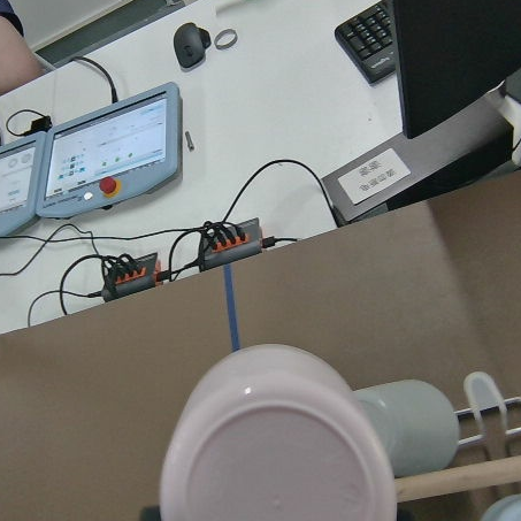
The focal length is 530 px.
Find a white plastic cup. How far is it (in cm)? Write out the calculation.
Position in the image: (276, 443)
Edges: (174, 433), (374, 433)
Apparent span = 374 - 174 = 200 px
True span ~ 5.3 cm
Depth = focal length * true span / apparent span = 530 * 5.3 / 200 = 14.0 cm
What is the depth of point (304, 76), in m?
0.909
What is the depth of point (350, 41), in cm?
88.1
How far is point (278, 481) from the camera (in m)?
0.135
